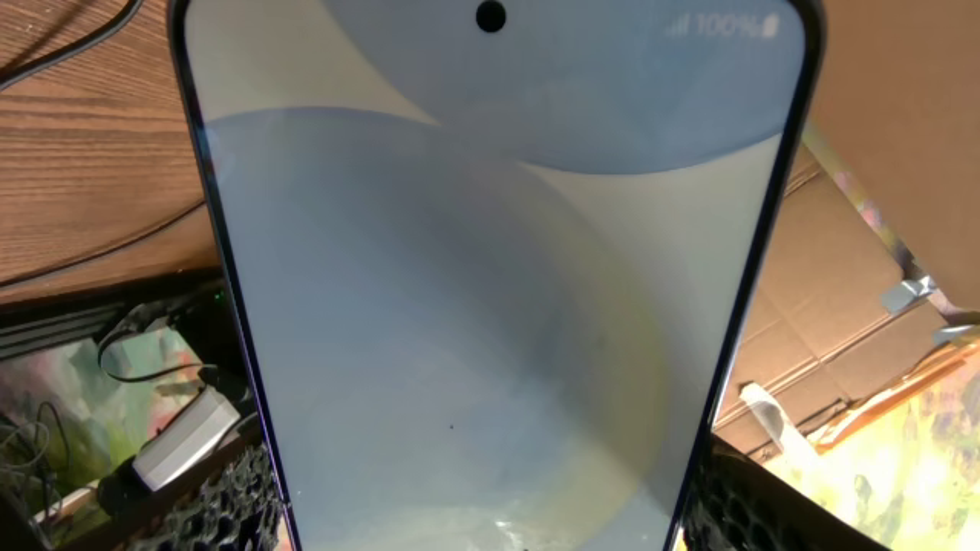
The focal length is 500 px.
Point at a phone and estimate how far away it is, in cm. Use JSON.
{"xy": [495, 166], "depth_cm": 6.8}
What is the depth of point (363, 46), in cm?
6.1
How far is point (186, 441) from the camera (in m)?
0.574
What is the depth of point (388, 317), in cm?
7.8
